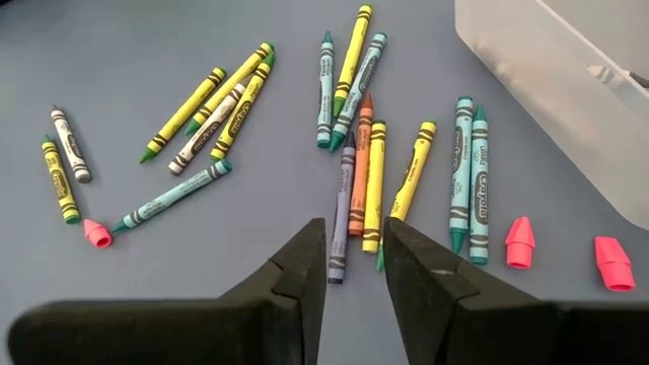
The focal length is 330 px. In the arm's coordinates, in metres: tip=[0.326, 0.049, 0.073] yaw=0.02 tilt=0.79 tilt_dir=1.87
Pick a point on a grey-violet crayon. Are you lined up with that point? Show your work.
Grey-violet crayon: at (340, 219)
Spot straight below the gripper: (381, 267)
Offset right in the picture: about -0.020 m
Offset up in the picture: about 0.026 m
Picture right, in the arm's axes = (cos(yaw), sin(yaw)) = (cos(0.02), sin(0.02)) = (1.000, 0.020)
Picture up, in the arm's axes = (-sin(yaw), cos(yaw)) = (-0.020, 1.000)
Move = offset right * picture right + offset up * picture up = -0.020 * (1.000, 0.020) + 0.026 * (-0.020, 1.000) = (-0.021, 0.026) m
Goal = tip + move = (0.326, 0.049) + (-0.021, 0.026) = (0.305, 0.075) m
Distance to move = sqrt((-0.021)^2 + 0.026^2) = 0.033 m
Lined up (within 0.02 m)? 0.033 >= 0.02, so no
